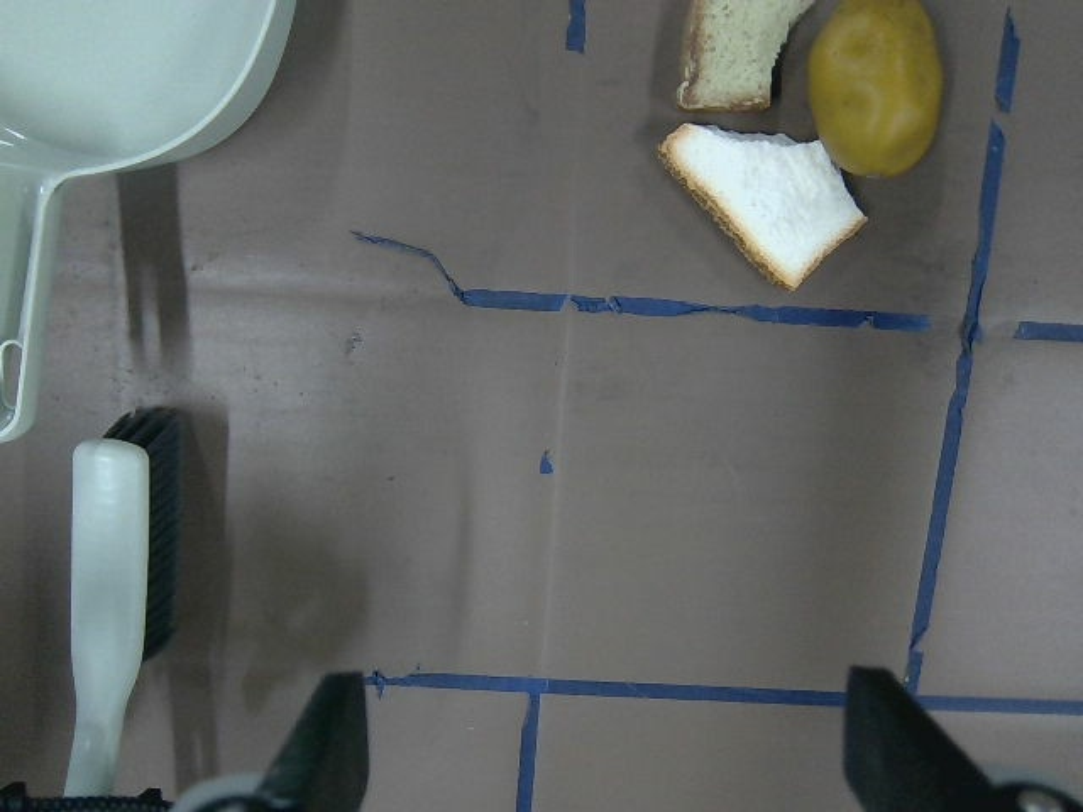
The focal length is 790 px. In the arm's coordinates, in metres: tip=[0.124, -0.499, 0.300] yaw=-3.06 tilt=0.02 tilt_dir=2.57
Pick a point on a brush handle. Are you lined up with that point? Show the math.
Brush handle: pixel (110, 469)
Where the gripper would land: (558, 440)
Gap right in the image ≈ -0.233 m
Gap up in the image ≈ 0.001 m
Image right, in the arm's axes = (cos(yaw), sin(yaw)) = (cos(-3.06), sin(-3.06)) = (-0.997, -0.082)
Image up, in the arm's axes = (-sin(yaw), cos(yaw)) = (0.082, -0.997)
Move = gap right × image right + gap up × image up = -0.233 × (-0.997, -0.082) + 0.001 × (0.082, -0.997) = (0.232, 0.018) m
Goal = tip + move = (0.124, -0.499) + (0.232, 0.018) = (0.356, -0.481) m
Distance to move = √(0.232² + 0.018²) = 0.233 m
Lined up (within 0.02 m)? 0.233 ≥ 0.02, so no
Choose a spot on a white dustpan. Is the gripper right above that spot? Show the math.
White dustpan: pixel (114, 85)
Where the gripper would land: (558, 440)
Gap right in the image ≈ -0.235 m
Gap up in the image ≈ 0.204 m
Image right, in the arm's axes = (cos(yaw), sin(yaw)) = (cos(-3.06), sin(-3.06)) = (-0.997, -0.082)
Image up, in the arm's axes = (-sin(yaw), cos(yaw)) = (0.082, -0.997)
Move = gap right × image right + gap up × image up = -0.235 × (-0.997, -0.082) + 0.204 × (0.082, -0.997) = (0.251, -0.184) m
Goal = tip + move = (0.124, -0.499) + (0.251, -0.184) = (0.375, -0.683) m
Distance to move = √(0.251² + (-0.184)²) = 0.311 m
Lined up (within 0.02 m)? 0.311 ≥ 0.02, so no
